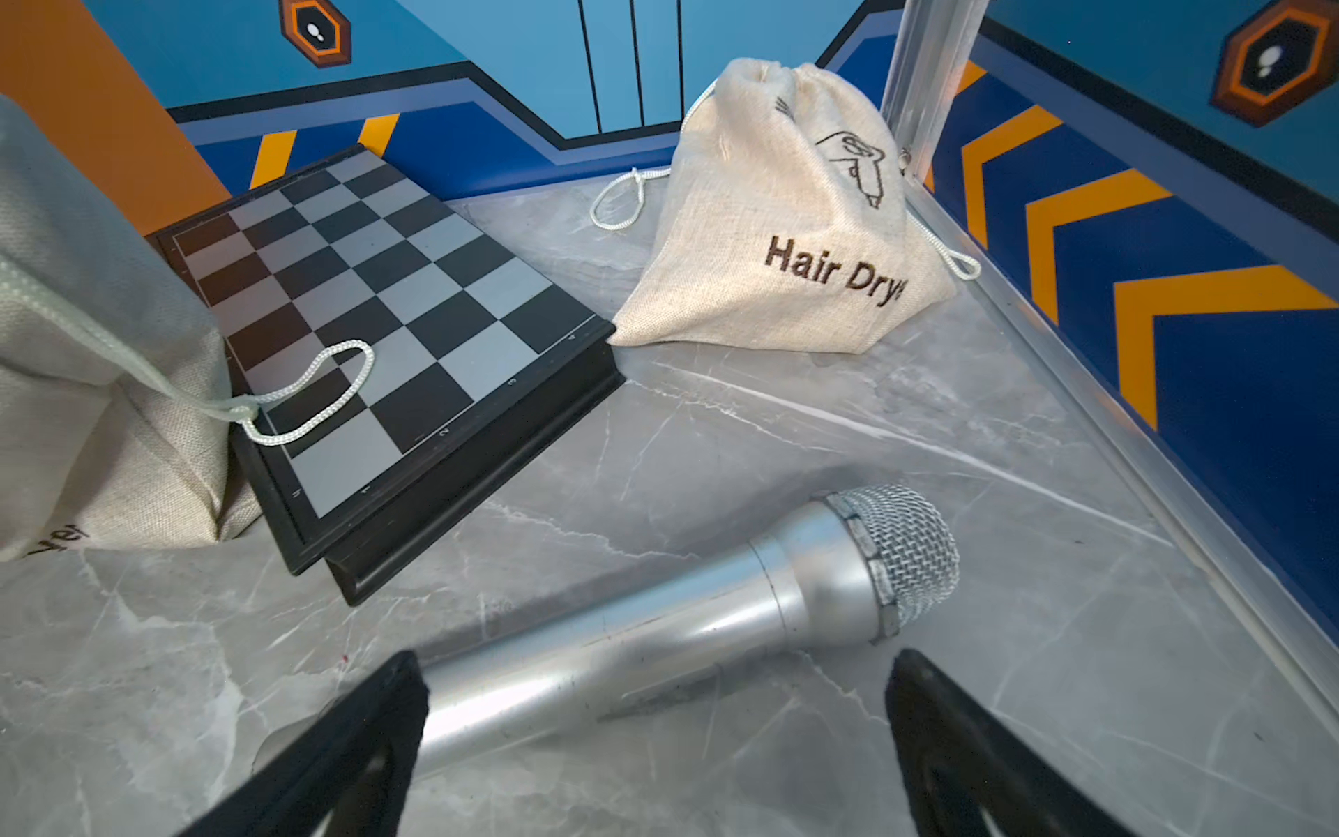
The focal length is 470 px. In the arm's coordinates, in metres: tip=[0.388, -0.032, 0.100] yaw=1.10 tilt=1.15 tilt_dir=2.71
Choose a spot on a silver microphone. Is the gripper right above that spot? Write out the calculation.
Silver microphone: pixel (653, 637)
Where the gripper would land: (678, 737)
Error right in the picture ≈ -0.006 m
Error up in the picture ≈ 0.021 m
Picture right, in the arm's axes = (cos(yaw), sin(yaw)) = (cos(1.10), sin(1.10)) = (0.454, 0.891)
Picture up, in the arm's axes = (-sin(yaw), cos(yaw)) = (-0.891, 0.454)
Move = error right × picture right + error up × picture up = -0.006 × (0.454, 0.891) + 0.021 × (-0.891, 0.454) = (-0.021, 0.004) m
Goal = tip + move = (0.388, -0.032) + (-0.021, 0.004) = (0.367, -0.028) m
Distance to move = √((-0.021)² + 0.004²) = 0.021 m
Lined up (within 0.02 m)? 0.021 ≥ 0.02, so no
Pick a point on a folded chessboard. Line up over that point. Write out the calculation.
Folded chessboard: pixel (391, 289)
Where the gripper would land: (678, 737)
Error right in the picture ≈ -0.155 m
Error up in the picture ≈ 0.194 m
Picture right, in the arm's axes = (cos(yaw), sin(yaw)) = (cos(1.10), sin(1.10)) = (0.454, 0.891)
Picture up, in the arm's axes = (-sin(yaw), cos(yaw)) = (-0.891, 0.454)
Move = error right × picture right + error up × picture up = -0.155 × (0.454, 0.891) + 0.194 × (-0.891, 0.454) = (-0.243, -0.050) m
Goal = tip + move = (0.388, -0.032) + (-0.243, -0.050) = (0.145, -0.082) m
Distance to move = √((-0.243)² + (-0.050)²) = 0.248 m
Lined up before the move (within 0.02 m)? 0.248 ≥ 0.02, so no
